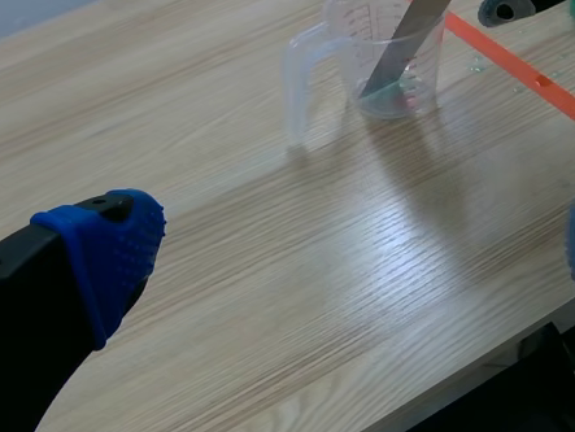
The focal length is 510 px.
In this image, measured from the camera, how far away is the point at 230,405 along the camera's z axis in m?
0.298

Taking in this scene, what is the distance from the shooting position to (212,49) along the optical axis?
520mm

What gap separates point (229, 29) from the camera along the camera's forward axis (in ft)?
1.765

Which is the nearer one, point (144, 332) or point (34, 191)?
point (144, 332)

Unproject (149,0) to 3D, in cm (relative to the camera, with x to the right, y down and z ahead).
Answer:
(-16.4, -25.9, 61.1)

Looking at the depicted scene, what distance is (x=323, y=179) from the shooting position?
385mm

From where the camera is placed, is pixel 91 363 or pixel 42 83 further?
pixel 42 83

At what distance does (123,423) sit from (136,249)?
239 mm

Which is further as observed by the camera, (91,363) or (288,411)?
(91,363)

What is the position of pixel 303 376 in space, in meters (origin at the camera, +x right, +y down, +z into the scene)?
(0.009, 0.093, 0.299)

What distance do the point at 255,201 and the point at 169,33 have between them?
0.903ft

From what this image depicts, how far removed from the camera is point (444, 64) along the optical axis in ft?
1.437

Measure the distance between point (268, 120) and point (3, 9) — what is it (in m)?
0.646

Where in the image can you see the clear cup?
[380,47]

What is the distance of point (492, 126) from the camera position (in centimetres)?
38.3

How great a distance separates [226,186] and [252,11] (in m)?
0.251

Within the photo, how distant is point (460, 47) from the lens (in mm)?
447

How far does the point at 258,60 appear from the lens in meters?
0.493
